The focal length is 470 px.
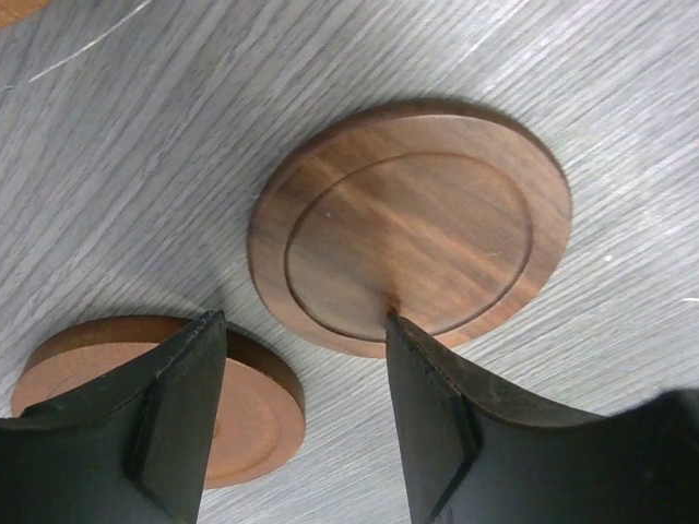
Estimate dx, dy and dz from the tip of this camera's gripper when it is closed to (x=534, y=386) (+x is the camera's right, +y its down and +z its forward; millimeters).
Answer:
(89, 32, 49)

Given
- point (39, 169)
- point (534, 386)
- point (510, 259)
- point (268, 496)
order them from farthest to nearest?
point (268, 496) > point (534, 386) > point (510, 259) > point (39, 169)

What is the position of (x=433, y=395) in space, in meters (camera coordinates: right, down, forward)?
(0.016, 0.026, 0.092)

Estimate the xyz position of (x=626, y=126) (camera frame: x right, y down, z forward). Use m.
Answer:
(0.067, -0.033, 0.120)

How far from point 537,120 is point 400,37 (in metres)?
0.040

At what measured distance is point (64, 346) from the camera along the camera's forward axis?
14.6 centimetres

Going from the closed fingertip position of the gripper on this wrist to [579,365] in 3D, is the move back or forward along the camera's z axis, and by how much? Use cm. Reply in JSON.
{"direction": "forward", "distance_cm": 4.1}

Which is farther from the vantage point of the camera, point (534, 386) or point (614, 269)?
point (534, 386)

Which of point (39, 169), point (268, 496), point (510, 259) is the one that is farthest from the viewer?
point (268, 496)

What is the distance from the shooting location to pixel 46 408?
70 mm

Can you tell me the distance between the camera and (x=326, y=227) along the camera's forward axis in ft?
0.409

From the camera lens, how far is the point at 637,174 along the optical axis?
0.130 m

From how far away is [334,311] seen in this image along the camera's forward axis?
14.5 cm

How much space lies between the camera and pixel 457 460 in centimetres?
7.7

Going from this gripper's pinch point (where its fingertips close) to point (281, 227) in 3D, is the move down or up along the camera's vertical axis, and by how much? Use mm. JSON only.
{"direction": "up", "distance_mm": 28}

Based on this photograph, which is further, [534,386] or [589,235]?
[534,386]

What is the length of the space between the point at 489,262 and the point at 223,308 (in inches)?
3.26

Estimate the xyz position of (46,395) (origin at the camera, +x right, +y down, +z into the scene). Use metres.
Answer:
(-0.108, 0.048, 0.159)

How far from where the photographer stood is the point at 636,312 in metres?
0.170

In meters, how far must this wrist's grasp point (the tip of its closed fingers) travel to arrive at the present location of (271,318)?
0.013

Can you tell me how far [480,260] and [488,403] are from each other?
66 millimetres

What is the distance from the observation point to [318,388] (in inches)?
7.28

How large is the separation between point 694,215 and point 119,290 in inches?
6.74

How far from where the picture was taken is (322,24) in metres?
0.097

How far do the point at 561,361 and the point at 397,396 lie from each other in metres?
0.088

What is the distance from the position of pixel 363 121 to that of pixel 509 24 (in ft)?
0.118
